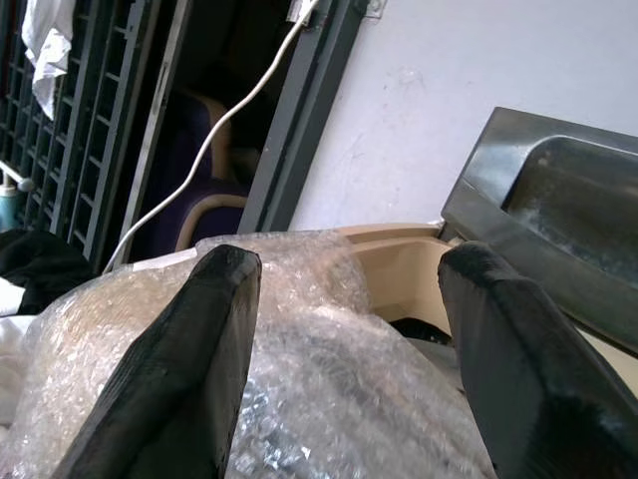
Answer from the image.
<question>Which sits in front relative to the camera, the point at (370, 369) or the point at (538, 197)? Reply in plain English.</question>
<answer>Of the point at (538, 197) and the point at (370, 369), the one nearer the lens is the point at (370, 369).</answer>
<question>Which sits in front relative to the camera, the point at (365, 156) or the point at (98, 319)? Reply in plain English.</question>
<answer>Of the point at (98, 319) and the point at (365, 156), the one nearer the lens is the point at (98, 319).</answer>
<question>Which sits in front relative to the camera, the point at (434, 168) or the point at (72, 325)? Reply in plain English.</question>
<answer>Of the point at (72, 325) and the point at (434, 168), the one nearer the lens is the point at (72, 325).</answer>
<question>distance camera the point at (60, 391)
Use cm. Reply in plain English.</question>
<answer>The range from the camera to the point at (60, 391) is 17.0 cm.</answer>
<question>Determine the distance from the point at (365, 156) to the point at (72, 325). Use cm. Reply in plain English.</question>
<answer>The distance from the point at (365, 156) to the point at (72, 325) is 61.4 cm.</answer>
